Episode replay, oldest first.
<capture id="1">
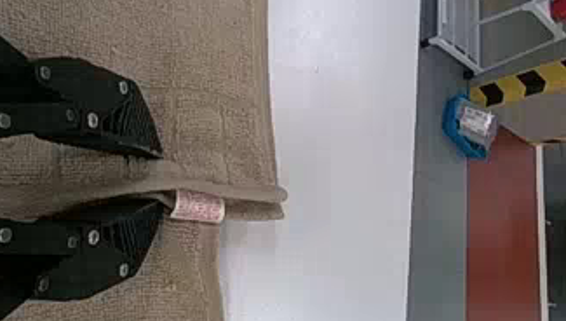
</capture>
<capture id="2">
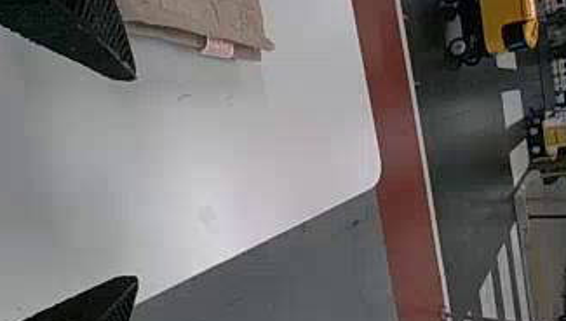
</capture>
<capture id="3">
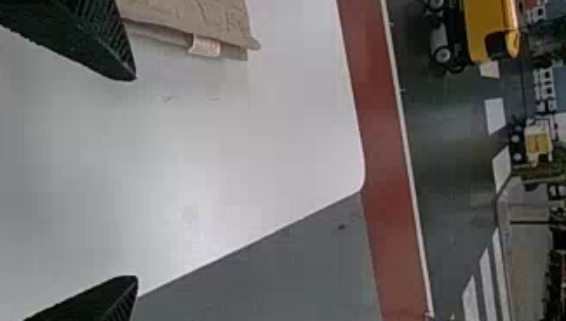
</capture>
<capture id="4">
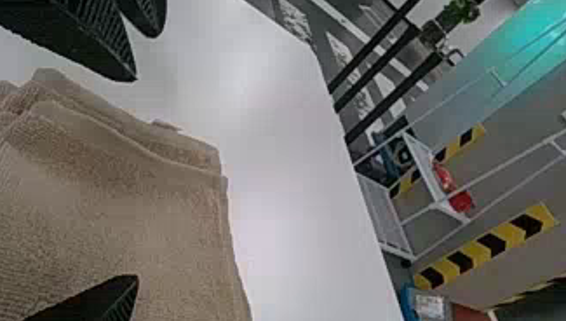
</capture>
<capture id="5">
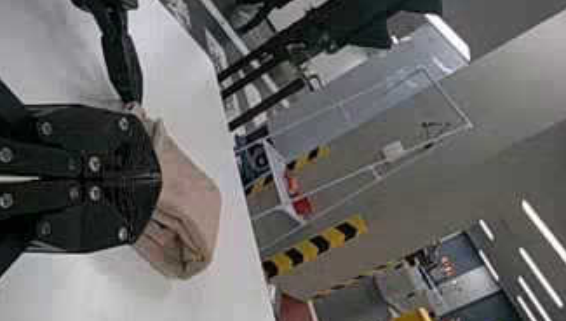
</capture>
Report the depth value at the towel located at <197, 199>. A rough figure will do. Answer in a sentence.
From where the picture was taken, the towel located at <197, 199> is about 453 millimeters away.

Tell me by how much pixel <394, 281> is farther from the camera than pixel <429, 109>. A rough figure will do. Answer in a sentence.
Pixel <394, 281> is farther from the camera than pixel <429, 109> by 4080 millimeters.

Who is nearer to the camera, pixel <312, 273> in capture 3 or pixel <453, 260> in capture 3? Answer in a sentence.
Between pixel <312, 273> in capture 3 and pixel <453, 260> in capture 3, the one that comes first in depth is pixel <312, 273> in capture 3.

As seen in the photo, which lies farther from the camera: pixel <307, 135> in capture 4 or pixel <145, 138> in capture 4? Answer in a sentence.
Between pixel <307, 135> in capture 4 and pixel <145, 138> in capture 4, the more distant from the lens is pixel <307, 135> in capture 4.

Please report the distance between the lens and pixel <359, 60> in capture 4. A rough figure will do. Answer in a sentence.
The distance between the lens and pixel <359, 60> in capture 4 is 2148 millimeters.

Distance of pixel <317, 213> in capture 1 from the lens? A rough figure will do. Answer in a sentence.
Relative to the camera, pixel <317, 213> in capture 1 sits at a depth of 274 millimeters.

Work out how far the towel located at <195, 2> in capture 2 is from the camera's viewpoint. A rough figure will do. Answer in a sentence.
Seen from the camera, the towel located at <195, 2> in capture 2 lies at a depth of 306 millimeters.

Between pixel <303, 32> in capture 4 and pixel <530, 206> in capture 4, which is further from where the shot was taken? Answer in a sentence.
Checking pixel <530, 206> in capture 4 against pixel <303, 32> in capture 4, the farther from the camera turns out to be pixel <303, 32> in capture 4.

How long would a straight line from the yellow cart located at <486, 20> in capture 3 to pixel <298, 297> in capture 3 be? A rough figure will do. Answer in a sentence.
Pixel <298, 297> in capture 3 lies at a distance from the yellow cart located at <486, 20> in capture 3 of about 3206 millimeters.

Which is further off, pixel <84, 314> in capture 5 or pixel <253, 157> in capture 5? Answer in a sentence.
As for pixel <84, 314> in capture 5 and pixel <253, 157> in capture 5, the farther away is pixel <253, 157> in capture 5.

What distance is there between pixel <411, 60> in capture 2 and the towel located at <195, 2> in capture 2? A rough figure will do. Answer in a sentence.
The distance from pixel <411, 60> in capture 2 to the towel located at <195, 2> in capture 2 is 2975 millimeters.

